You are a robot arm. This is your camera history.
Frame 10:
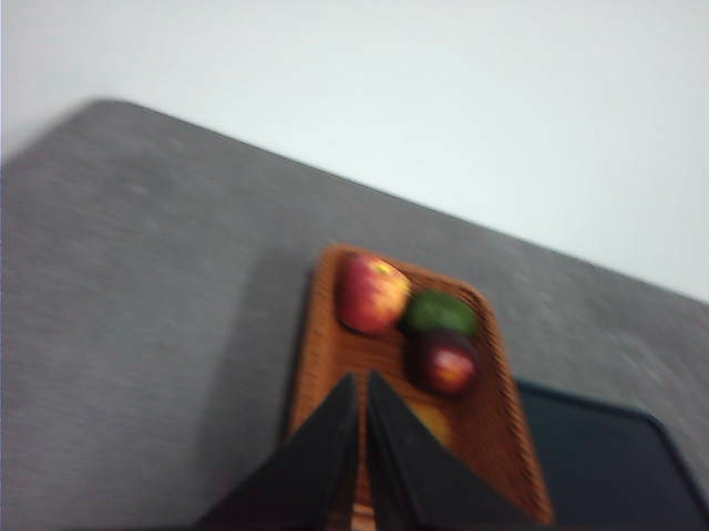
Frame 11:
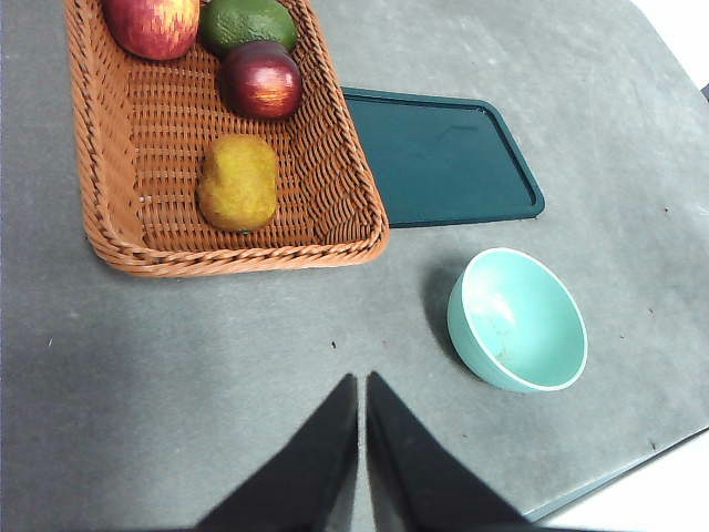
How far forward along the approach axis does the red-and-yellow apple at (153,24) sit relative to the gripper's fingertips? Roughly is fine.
About 0.31 m along the axis.
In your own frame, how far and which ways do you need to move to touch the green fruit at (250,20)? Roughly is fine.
You'd move 0.09 m to the left, 0.12 m up and 0.35 m forward.
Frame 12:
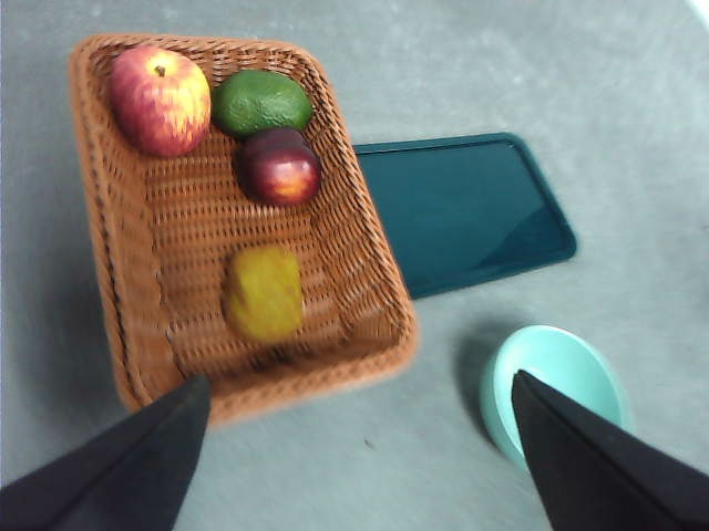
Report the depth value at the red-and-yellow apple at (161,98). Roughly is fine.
Approximately 0.35 m.
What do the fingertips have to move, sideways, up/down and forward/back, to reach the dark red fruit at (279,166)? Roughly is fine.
Go 0.06 m to the left, 0.01 m up and 0.27 m forward.
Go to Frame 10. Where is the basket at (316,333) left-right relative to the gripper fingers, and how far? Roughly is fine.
About 0.04 m to the left.
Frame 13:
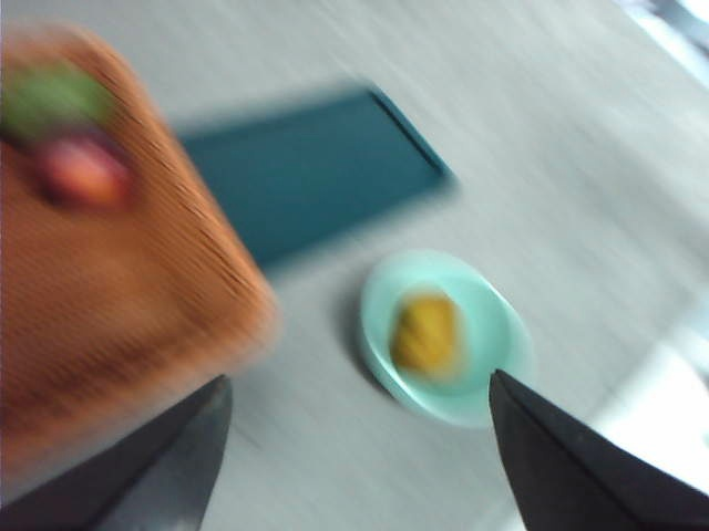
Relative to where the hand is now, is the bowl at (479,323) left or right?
Right, no doubt.
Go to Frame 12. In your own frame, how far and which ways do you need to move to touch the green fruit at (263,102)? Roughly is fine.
I'd say 0.08 m to the left, 0.05 m up and 0.32 m forward.
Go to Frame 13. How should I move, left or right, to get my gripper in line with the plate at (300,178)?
I'm going with left.
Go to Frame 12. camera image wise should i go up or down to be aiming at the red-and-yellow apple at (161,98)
Looks like up.
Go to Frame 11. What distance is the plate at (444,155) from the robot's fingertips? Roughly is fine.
My estimate: 0.45 m.
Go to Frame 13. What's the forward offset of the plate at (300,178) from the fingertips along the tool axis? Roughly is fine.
0.35 m or so.
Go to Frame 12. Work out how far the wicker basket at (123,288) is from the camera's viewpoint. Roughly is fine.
That's 0.30 m.
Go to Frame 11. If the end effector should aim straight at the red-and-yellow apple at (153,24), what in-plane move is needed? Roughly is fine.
Roughly 0.16 m to the left and 0.11 m up.
